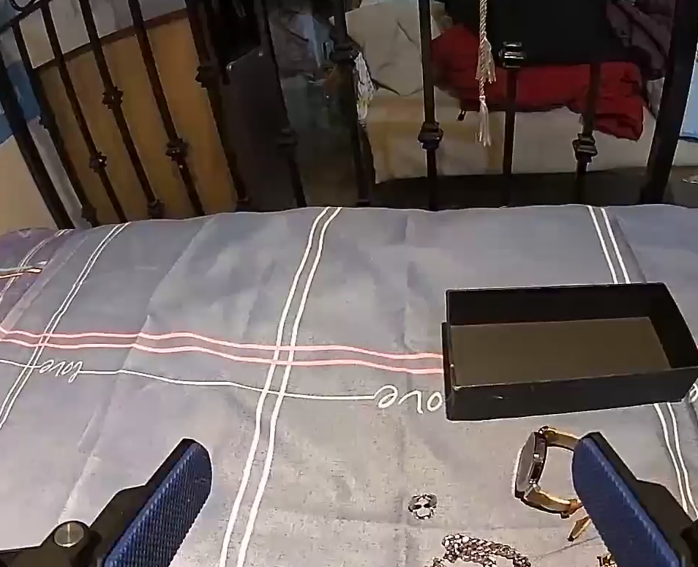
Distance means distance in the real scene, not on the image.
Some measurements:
Let me check the distance from the spot at <500, 565> to the spot at <273, 483>. A rough figure will do. Use a full sentence. The distance from the spot at <500, 565> to the spot at <273, 483> is 16 cm.
Which is nearer to the camera, would you say: the spot at <9, 354> or the spot at <273, 483>? Use a full sentence. Weighing the spot at <9, 354> against the spot at <273, 483> for camera distance, the nearer is the spot at <273, 483>.
whether the spot at <500, 565> is farther from the viewer than the spot at <628, 257>
Answer yes or no. no
